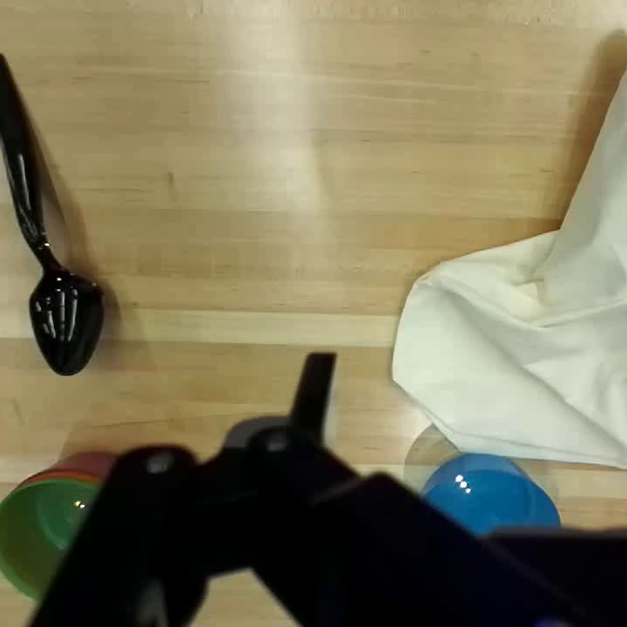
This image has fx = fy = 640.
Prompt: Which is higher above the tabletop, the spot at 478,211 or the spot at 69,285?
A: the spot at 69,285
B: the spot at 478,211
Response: A

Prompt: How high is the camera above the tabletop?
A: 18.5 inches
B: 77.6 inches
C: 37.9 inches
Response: A

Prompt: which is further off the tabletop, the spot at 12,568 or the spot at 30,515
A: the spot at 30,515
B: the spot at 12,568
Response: B

